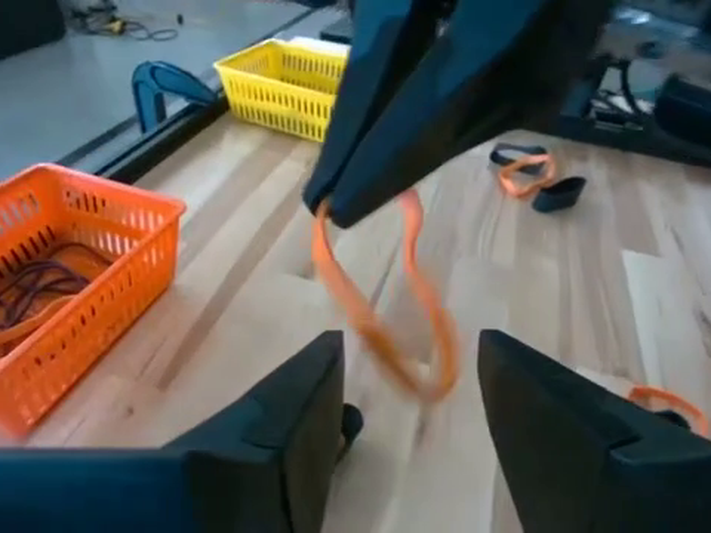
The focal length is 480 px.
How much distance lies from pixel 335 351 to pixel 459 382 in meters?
0.204

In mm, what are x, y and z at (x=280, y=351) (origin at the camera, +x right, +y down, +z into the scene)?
(-44, 51, 288)

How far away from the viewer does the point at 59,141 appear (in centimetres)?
219.1

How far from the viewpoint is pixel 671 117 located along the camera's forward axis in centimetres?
13.9

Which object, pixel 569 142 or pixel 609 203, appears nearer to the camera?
pixel 609 203

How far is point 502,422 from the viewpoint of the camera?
0.292 ft

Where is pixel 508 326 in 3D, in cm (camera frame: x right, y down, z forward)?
(10.2, 4.0, 31.5)

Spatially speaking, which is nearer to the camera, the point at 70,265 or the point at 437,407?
the point at 437,407

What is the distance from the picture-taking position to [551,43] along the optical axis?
0.390ft

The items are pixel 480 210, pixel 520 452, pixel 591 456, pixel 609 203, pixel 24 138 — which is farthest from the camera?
pixel 24 138

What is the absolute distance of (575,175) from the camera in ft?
1.577

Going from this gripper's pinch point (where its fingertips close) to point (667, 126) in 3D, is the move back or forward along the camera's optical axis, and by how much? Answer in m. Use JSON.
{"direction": "forward", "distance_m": 0.030}

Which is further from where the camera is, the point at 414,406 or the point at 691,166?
the point at 691,166

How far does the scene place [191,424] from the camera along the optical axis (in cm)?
24.8

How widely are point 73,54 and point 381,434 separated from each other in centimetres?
356.3

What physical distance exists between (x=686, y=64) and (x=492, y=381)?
0.333ft

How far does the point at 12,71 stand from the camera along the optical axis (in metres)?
2.735

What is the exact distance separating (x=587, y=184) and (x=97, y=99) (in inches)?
107.79

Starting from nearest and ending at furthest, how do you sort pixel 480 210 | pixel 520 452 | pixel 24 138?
1. pixel 520 452
2. pixel 480 210
3. pixel 24 138

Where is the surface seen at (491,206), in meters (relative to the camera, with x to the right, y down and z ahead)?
(0.122, -0.054, 0.426)

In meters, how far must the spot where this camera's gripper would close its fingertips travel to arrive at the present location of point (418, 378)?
0.177

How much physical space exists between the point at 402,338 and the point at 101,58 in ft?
11.123

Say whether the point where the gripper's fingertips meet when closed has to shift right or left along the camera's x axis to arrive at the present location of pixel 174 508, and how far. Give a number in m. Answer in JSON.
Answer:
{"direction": "left", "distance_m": 0.028}

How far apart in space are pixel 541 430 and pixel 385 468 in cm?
17.9

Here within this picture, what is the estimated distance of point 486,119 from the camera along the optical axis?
12.9 cm

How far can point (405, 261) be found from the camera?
0.357 meters

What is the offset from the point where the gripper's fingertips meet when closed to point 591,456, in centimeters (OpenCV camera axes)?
(1.6, 0.5, -4.8)
